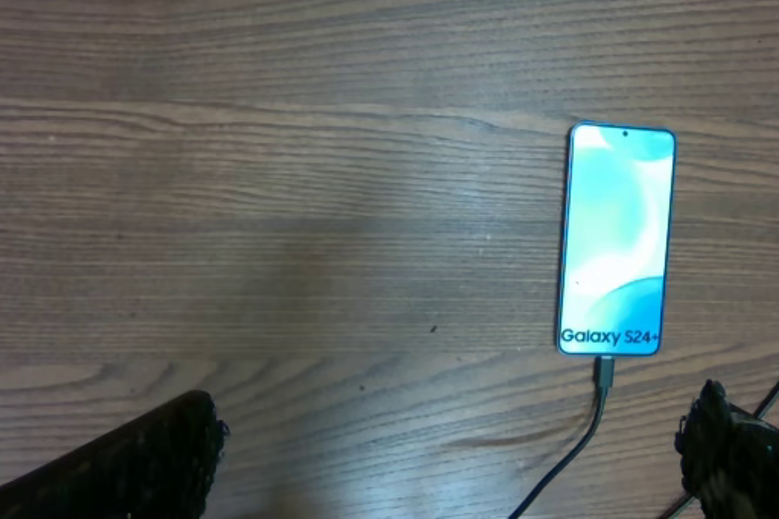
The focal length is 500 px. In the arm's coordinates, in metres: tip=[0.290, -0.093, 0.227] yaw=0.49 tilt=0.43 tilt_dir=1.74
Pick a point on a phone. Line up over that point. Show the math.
Phone: pixel (620, 156)
Going straight down, the gripper lands at: (406, 279)
Offset right in the picture ≈ 0.142 m
Offset up in the picture ≈ 0.085 m
Picture right, in the arm's axes = (cos(yaw), sin(yaw)) = (cos(0.49), sin(0.49)) = (0.882, 0.471)
Picture up, in the arm's axes = (-sin(yaw), cos(yaw)) = (-0.471, 0.882)
Move = offset right × picture right + offset up × picture up = 0.142 × (0.882, 0.471) + 0.085 × (-0.471, 0.882) = (0.085, 0.142) m
Goal = tip + move = (0.290, -0.093) + (0.085, 0.142) = (0.375, 0.049) m
Distance to move = √(0.085² + 0.142²) = 0.165 m
Lined up already (within 0.02 m)? 0.165 ≥ 0.02, so no
